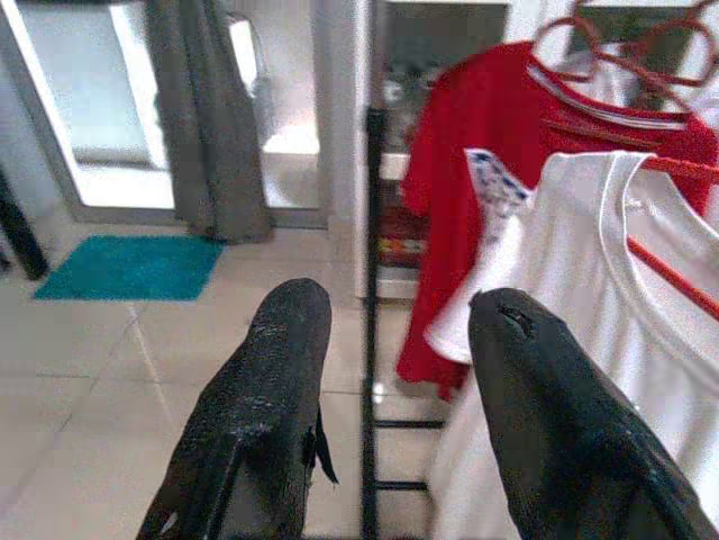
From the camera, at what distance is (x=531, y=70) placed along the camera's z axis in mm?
516

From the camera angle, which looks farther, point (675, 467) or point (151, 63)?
point (151, 63)

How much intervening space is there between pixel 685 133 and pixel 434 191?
313mm

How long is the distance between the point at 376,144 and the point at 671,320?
1.171 feet

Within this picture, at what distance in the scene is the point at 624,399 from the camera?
0.213 feet

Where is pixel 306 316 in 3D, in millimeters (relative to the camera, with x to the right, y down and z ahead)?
(-10, 8, 81)

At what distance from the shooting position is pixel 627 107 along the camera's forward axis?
480mm

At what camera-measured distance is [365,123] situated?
53.4cm

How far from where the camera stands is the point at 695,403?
27.3cm

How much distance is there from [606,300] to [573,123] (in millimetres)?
274

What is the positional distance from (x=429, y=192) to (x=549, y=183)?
1.088 ft

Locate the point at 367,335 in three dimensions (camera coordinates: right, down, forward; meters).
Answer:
(0.006, 0.102, 0.722)

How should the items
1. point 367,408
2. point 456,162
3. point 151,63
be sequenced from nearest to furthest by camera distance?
1. point 456,162
2. point 367,408
3. point 151,63

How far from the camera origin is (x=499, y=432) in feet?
0.269

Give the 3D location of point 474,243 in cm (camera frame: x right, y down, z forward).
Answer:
(16.0, -4.0, 66.4)

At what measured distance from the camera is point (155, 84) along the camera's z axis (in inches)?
46.66

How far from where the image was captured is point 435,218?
2.262 ft

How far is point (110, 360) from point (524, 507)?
1.270 meters

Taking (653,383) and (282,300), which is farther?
(653,383)

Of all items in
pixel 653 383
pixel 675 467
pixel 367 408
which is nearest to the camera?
pixel 675 467

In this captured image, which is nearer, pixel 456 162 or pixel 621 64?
pixel 621 64

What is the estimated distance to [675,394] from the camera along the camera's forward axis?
11.19 inches

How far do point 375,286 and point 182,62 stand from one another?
874 mm
